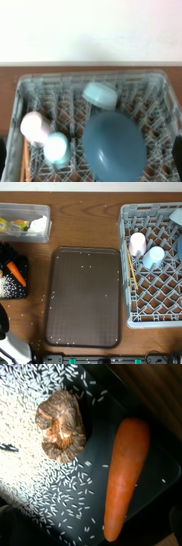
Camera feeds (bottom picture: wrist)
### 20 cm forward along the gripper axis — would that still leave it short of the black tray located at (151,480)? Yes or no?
no

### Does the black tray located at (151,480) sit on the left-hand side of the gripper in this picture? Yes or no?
no

